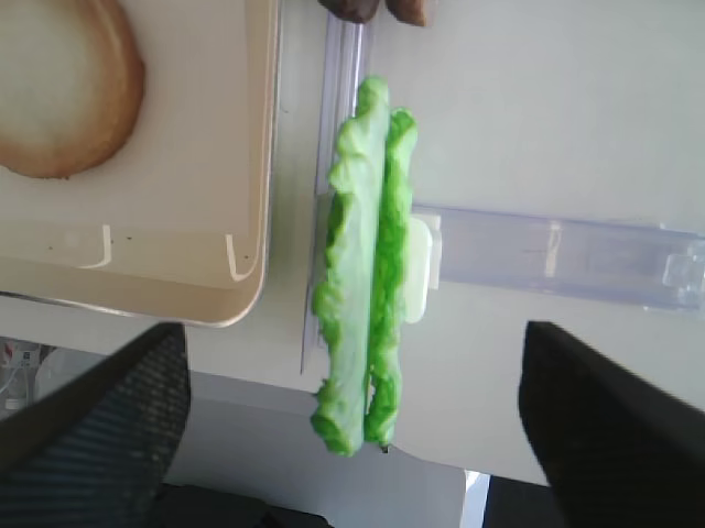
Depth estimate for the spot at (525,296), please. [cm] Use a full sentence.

Along the camera's viewing axis, the spot at (525,296) is 24.4 cm out.

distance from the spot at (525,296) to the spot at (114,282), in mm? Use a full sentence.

The vector from the spot at (525,296) to the spot at (114,282) has a length of 199 mm.

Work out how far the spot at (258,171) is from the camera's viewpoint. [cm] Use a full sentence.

The camera sees the spot at (258,171) at a depth of 25.1 cm.

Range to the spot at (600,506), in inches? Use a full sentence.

The spot at (600,506) appears at a camera distance of 3.5 in.

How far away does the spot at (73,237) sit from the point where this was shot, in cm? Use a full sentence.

The spot at (73,237) has a depth from the camera of 27.5 cm.

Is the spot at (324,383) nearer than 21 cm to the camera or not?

yes

